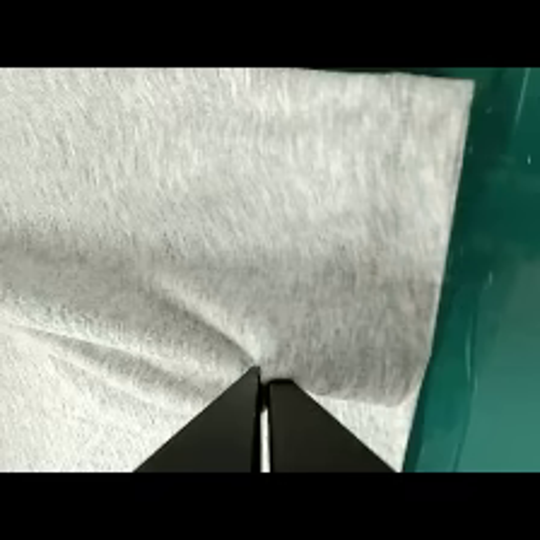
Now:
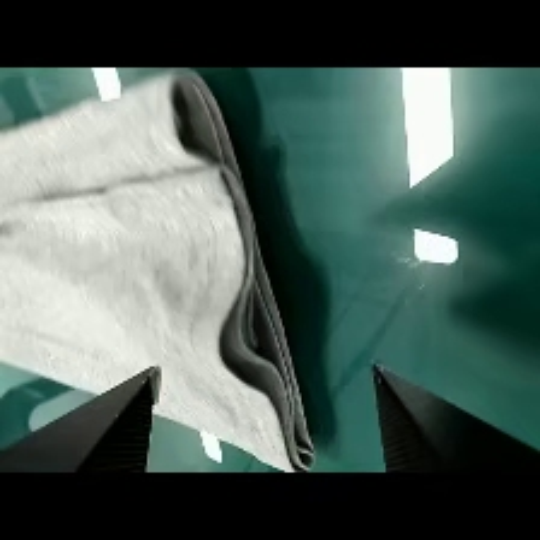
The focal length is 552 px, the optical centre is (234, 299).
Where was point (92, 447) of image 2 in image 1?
on the gripper
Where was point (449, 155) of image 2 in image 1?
out of view
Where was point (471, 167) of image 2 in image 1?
out of view
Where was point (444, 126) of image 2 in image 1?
out of view
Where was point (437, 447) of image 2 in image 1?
on the gripper
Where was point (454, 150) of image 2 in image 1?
out of view
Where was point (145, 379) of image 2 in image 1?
on the gripper
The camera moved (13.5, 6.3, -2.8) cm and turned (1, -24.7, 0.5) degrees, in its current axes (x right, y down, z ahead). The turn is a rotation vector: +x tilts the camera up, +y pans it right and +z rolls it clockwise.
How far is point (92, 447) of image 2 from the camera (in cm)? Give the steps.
In image 1: it moves with the camera, so can't triangulate
Estimated depth ≈ 11.8 cm
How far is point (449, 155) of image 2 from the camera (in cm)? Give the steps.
In image 1: out of view, so can't triangulate
Estimated depth ≈ 14.4 cm
